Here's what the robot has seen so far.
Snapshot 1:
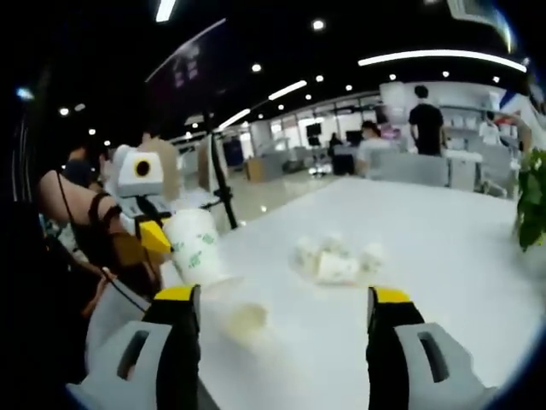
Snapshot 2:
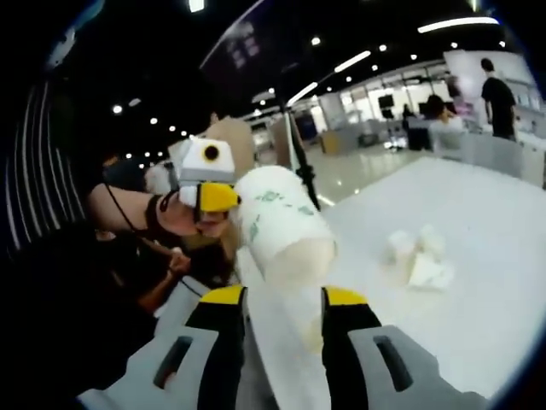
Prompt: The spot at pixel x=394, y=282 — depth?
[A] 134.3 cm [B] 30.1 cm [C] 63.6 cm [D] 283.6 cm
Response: [B] 30.1 cm

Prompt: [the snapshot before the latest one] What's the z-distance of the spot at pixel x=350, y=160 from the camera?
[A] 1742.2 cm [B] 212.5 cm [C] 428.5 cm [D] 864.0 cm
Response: [C] 428.5 cm

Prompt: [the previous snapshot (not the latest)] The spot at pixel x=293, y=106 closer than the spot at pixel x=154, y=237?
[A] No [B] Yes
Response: [A] No

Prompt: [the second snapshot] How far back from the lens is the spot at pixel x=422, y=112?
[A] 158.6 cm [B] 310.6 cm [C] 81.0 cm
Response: [B] 310.6 cm

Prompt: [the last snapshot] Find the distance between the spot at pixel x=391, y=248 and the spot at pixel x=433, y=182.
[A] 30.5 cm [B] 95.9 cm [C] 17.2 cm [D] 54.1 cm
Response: [D] 54.1 cm

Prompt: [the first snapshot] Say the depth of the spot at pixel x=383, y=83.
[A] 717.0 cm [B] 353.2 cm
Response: [B] 353.2 cm

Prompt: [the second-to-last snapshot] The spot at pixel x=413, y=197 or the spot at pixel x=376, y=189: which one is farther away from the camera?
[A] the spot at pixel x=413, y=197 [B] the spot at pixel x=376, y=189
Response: [B] the spot at pixel x=376, y=189

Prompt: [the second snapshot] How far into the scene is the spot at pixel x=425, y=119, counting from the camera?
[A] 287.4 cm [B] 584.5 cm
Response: [A] 287.4 cm

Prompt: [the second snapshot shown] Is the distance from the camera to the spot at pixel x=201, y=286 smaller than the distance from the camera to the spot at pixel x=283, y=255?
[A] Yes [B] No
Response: [B] No

